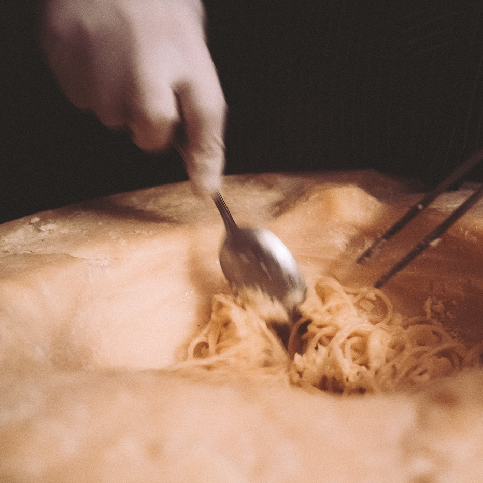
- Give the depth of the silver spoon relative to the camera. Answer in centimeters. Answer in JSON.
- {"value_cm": 31.3}
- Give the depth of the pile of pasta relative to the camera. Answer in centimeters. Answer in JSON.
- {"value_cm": 30.3}
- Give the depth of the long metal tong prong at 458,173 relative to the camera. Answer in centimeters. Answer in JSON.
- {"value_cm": 31.6}
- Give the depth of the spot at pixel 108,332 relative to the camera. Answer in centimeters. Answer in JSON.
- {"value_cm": 31.1}
